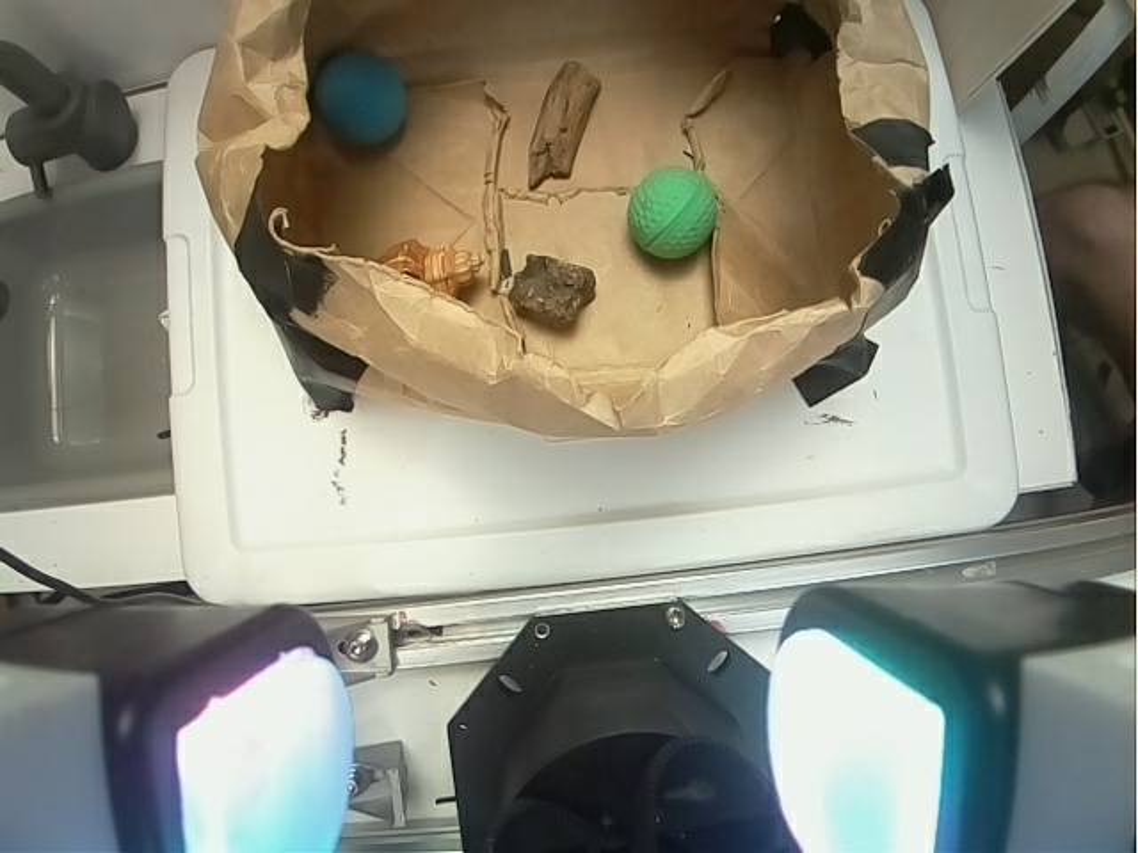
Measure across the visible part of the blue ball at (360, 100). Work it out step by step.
Physical size ≈ 4.1 cm
Endpoints: (360, 52), (360, 144)
Size in pixels = 144 − 52 = 92 px
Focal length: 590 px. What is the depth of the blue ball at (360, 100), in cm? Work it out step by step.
Distance = focal length × physical size ÷ size in pixels = 590 × 4.1 ÷ 92 = 26.3 cm
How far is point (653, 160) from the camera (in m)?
0.286
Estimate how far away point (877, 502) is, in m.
0.272
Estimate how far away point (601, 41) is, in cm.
28.7
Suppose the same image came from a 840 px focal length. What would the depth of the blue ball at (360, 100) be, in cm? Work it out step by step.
Distance = focal length × physical size ÷ size in pixels = 840 × 4.1 ÷ 92 = 37.4 cm
